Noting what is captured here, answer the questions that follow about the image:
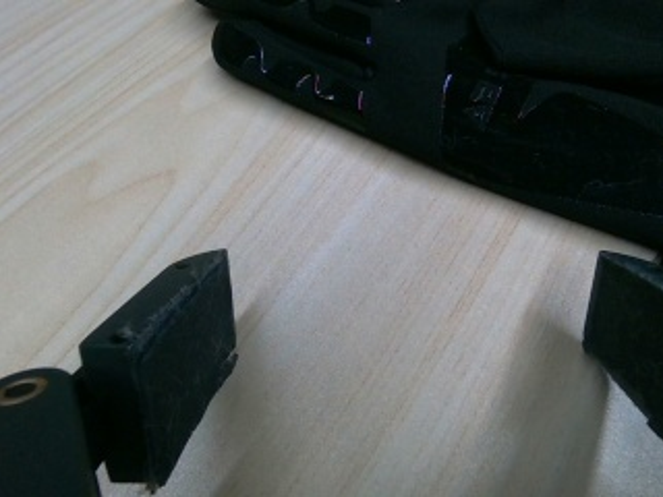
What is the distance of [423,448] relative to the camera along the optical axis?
94 mm

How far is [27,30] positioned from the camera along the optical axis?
16.5cm

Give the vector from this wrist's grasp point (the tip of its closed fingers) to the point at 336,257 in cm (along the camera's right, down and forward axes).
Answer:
(-1.8, -0.5, 0.4)

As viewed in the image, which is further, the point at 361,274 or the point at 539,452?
the point at 361,274

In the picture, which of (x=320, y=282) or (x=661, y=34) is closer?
(x=320, y=282)

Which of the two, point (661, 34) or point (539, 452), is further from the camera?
point (661, 34)

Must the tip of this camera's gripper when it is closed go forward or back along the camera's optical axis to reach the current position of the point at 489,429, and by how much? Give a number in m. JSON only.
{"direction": "back", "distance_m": 0.018}

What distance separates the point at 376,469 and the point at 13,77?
0.162 meters

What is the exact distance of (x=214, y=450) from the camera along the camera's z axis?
9.8cm

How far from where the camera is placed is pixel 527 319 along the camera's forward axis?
4.13 inches

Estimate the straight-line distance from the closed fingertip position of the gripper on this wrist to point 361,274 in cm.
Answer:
1.2

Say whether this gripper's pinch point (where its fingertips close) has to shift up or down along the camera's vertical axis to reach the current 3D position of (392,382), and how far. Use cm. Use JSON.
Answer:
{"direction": "down", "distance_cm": 2.3}

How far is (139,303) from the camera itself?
73mm

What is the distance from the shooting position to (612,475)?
89mm

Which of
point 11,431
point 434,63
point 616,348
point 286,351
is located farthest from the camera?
point 434,63

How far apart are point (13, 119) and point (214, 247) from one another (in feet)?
0.266

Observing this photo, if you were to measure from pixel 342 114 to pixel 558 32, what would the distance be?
0.233 feet

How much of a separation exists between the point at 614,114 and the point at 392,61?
6.4cm

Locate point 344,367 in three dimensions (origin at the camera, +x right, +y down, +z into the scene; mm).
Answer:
(3, 27, 103)

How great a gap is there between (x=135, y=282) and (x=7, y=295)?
0.031 metres

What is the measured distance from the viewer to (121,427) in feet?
0.213

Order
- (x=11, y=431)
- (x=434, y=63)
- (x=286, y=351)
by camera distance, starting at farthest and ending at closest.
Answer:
(x=434, y=63) → (x=286, y=351) → (x=11, y=431)

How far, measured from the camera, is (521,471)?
0.297 feet

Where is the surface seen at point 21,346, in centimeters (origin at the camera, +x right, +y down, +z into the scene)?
(-7.2, 2.3, 11.1)

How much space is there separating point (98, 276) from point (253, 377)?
0.049 metres

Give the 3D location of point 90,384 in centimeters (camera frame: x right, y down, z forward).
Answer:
(-3.3, 1.8, 6.4)

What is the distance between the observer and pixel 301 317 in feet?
0.360
